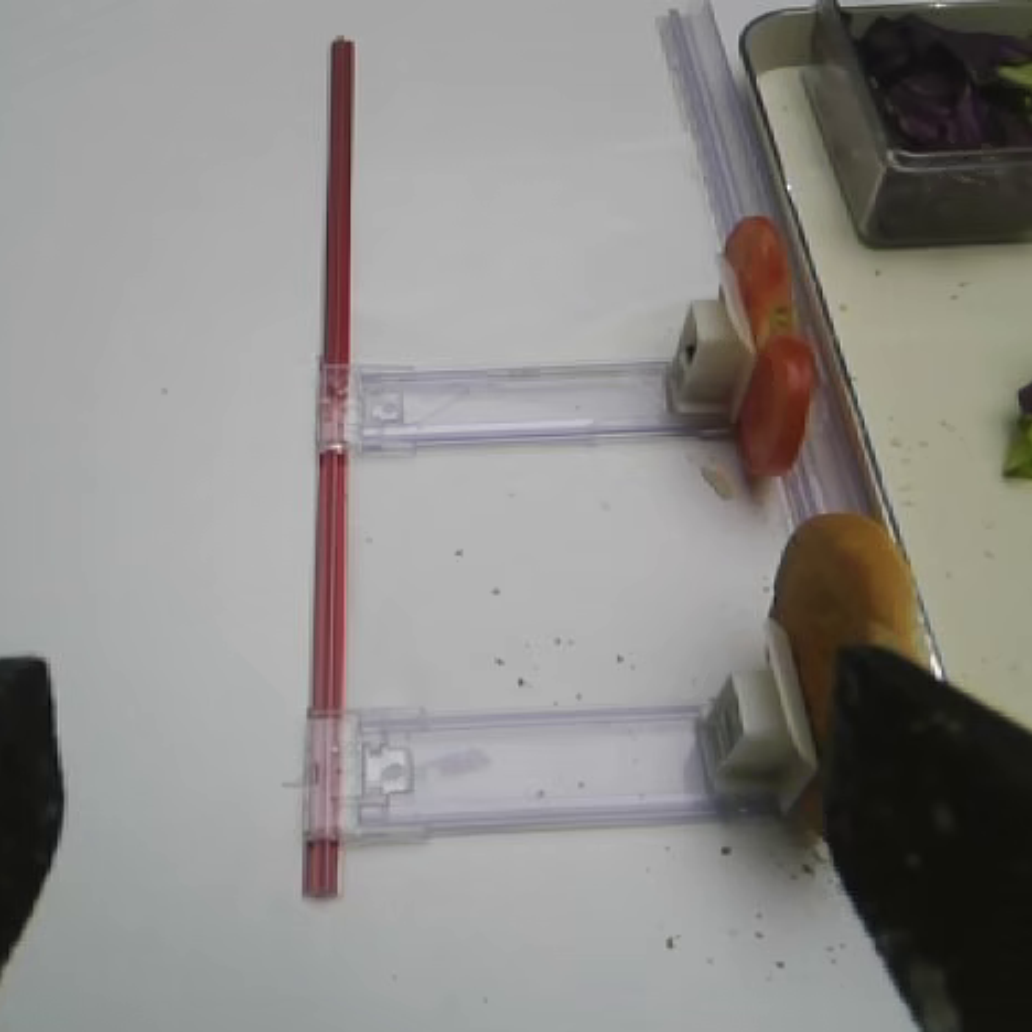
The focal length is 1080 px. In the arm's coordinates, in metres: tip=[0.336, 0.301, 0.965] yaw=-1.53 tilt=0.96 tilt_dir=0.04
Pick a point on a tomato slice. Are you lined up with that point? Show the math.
Tomato slice: pixel (775, 406)
Going straight down, the gripper lands at: (427, 1004)
Offset right in the image ≈ 0.110 m
Offset up in the image ≈ 0.164 m
Image right, in the arm's axes = (cos(yaw), sin(yaw)) = (cos(-1.53), sin(-1.53)) = (0.041, -0.999)
Image up, in the arm's axes = (-sin(yaw), cos(yaw)) = (0.999, 0.041)
Move = offset right × image right + offset up × image up = 0.110 × (0.041, -0.999) + 0.164 × (0.999, 0.041) = (0.168, -0.103) m
New position = tip + move = (0.336, 0.301) + (0.168, -0.103) = (0.504, 0.198) m
Length of the move = √(0.168² + (-0.103)²) = 0.197 m
Lined up (within 0.02 m)? 0.197 ≥ 0.02, so no
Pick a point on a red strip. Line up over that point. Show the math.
Red strip: pixel (329, 607)
Going straight down, the gripper lands at: (427, 1004)
Offset right in the image ≈ -0.033 m
Offset up in the image ≈ 0.119 m
Image right, in the arm's axes = (cos(yaw), sin(yaw)) = (cos(-1.53), sin(-1.53)) = (0.041, -0.999)
Image up, in the arm's axes = (-sin(yaw), cos(yaw)) = (0.999, 0.041)
Move = offset right × image right + offset up × image up = -0.033 × (0.041, -0.999) + 0.119 × (0.999, 0.041) = (0.118, 0.038) m
New position = tip + move = (0.336, 0.301) + (0.118, 0.038) = (0.454, 0.339) m
Length of the move = √(0.118² + 0.038²) = 0.124 m
Lined up before moving (within 0.02 m)? 0.124 ≥ 0.02, so no
